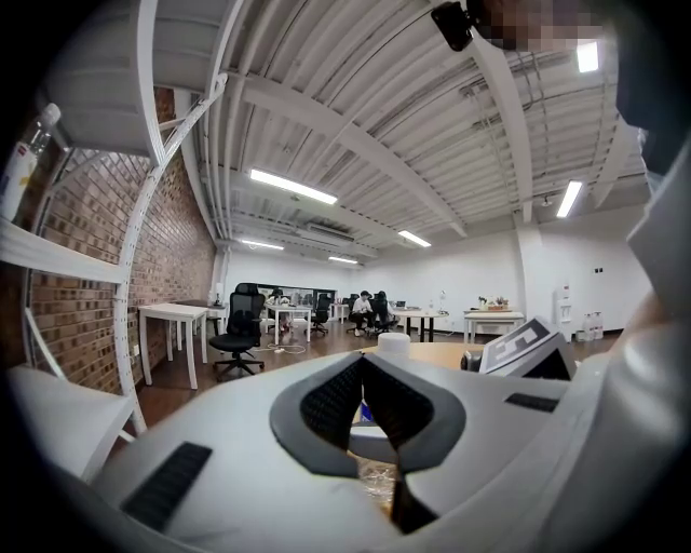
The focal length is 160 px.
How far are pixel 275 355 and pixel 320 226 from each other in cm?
275.1

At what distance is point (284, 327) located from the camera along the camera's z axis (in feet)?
11.945

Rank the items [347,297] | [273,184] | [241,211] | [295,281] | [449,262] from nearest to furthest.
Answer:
[273,184]
[241,211]
[449,262]
[295,281]
[347,297]

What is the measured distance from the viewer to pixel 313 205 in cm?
279.3

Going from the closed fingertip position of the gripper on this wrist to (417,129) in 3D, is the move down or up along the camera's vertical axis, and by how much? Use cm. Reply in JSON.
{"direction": "up", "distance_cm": 165.6}

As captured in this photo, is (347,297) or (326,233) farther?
(347,297)

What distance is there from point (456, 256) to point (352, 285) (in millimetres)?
3044

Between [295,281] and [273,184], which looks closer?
[273,184]

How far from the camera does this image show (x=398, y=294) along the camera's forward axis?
15.200 feet

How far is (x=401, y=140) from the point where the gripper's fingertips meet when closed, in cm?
225.6

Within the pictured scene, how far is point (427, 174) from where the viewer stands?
208.5cm

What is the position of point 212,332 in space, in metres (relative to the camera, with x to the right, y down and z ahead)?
(-2.900, 1.190, 2.591)

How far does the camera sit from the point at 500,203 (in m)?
2.410

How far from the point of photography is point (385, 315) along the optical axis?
10.733 feet

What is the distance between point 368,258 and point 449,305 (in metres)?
2.792

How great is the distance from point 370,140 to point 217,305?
3.062 m

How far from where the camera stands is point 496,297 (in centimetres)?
284.8

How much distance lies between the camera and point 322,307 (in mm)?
3906

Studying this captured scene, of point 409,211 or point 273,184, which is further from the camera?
point 409,211

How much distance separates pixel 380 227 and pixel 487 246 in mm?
2534

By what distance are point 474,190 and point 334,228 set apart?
10.236 ft

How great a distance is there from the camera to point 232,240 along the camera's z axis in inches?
138.57

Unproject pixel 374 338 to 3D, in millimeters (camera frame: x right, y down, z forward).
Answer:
(437, 1464, 3516)

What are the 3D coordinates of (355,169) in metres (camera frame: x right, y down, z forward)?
(0.014, -1.495, 2.089)

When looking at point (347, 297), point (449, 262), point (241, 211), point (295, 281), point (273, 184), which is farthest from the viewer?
point (347, 297)

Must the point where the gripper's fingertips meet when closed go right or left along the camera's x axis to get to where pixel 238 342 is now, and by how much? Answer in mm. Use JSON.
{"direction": "left", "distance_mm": 1197}

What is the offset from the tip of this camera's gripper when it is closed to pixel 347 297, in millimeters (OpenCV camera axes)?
(-244, 694, 4954)
